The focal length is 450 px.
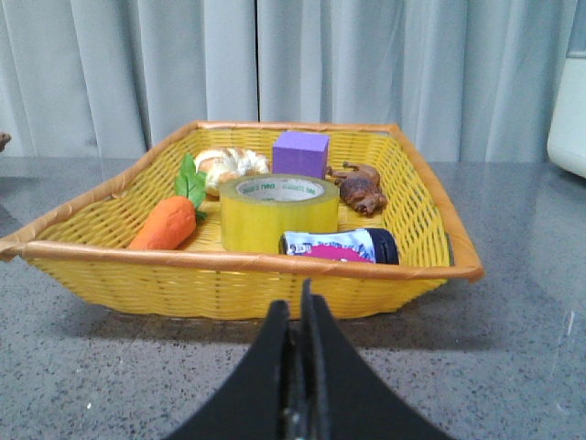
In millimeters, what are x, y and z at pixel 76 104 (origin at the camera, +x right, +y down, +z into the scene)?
(-361, -176, 768)

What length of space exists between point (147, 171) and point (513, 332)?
14.54 inches

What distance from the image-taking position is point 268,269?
256 mm

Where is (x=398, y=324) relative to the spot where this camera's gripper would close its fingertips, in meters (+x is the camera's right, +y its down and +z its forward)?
(0.071, 0.046, 0.191)

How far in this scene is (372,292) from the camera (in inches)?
10.68

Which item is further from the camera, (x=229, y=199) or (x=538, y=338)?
(x=229, y=199)

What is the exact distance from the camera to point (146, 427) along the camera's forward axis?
0.226 metres

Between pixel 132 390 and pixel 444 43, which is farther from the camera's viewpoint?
pixel 444 43

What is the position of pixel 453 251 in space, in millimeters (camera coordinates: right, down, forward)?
(100, 26, 276)

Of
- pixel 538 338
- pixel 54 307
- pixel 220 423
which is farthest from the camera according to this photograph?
pixel 54 307

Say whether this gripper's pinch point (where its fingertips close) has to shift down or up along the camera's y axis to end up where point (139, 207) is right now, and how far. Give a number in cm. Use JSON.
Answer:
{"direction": "up", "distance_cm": 3.4}

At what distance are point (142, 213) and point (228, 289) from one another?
0.195 metres

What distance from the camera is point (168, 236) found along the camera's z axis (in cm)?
38.0

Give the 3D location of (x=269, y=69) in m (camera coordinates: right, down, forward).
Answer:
(-0.032, -0.220, 0.710)

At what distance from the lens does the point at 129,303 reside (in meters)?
0.298

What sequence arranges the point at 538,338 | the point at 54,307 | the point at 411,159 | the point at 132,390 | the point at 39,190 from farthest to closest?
the point at 39,190 → the point at 411,159 → the point at 54,307 → the point at 538,338 → the point at 132,390

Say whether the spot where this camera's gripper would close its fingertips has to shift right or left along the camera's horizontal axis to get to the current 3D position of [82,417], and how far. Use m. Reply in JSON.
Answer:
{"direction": "left", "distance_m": 0.109}

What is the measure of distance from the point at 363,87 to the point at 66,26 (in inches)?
18.99

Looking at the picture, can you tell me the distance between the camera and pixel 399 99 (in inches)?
28.58

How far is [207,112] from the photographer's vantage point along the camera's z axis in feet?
2.494

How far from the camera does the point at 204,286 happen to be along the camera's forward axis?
0.889ft

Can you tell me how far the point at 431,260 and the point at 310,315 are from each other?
0.723ft

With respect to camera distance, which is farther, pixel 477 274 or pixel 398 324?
pixel 398 324

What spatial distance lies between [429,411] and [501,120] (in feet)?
1.956

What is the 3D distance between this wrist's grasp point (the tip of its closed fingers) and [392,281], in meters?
0.155

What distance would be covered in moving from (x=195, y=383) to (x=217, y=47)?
0.587 m

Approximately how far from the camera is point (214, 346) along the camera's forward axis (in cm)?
28.7
